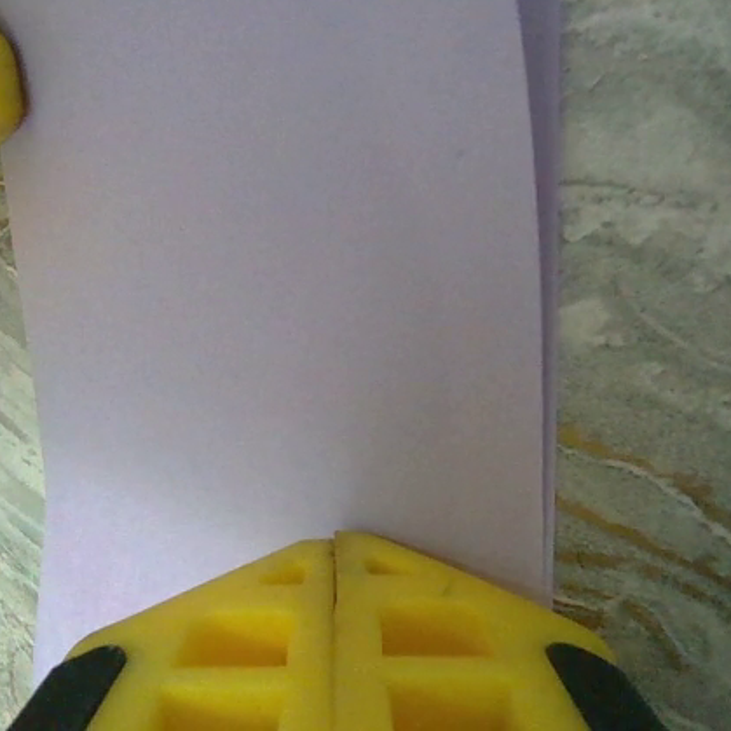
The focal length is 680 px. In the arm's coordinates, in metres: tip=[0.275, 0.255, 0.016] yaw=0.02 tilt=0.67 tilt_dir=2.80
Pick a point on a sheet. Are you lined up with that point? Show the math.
Sheet: pixel (274, 243)
Going straight down, the gripper lands at: (345, 563)
Offset right in the image ~ -0.009 m
Offset up in the image ~ 0.044 m
Image right, in the arm's axes = (cos(yaw), sin(yaw)) = (cos(0.02), sin(0.02)) = (1.000, 0.020)
Image up, in the arm's axes = (-sin(yaw), cos(yaw)) = (-0.020, 1.000)
Move = offset right * image right + offset up * image up = -0.009 * (1.000, 0.020) + 0.044 * (-0.020, 1.000) = (-0.010, 0.044) m
New position = tip + move = (0.275, 0.255) + (-0.010, 0.044) = (0.265, 0.299) m
Distance to move = sqrt((-0.010)**2 + 0.044**2) = 0.045 m
Lined up (within 0.02 m)? 0.045 >= 0.02, so no
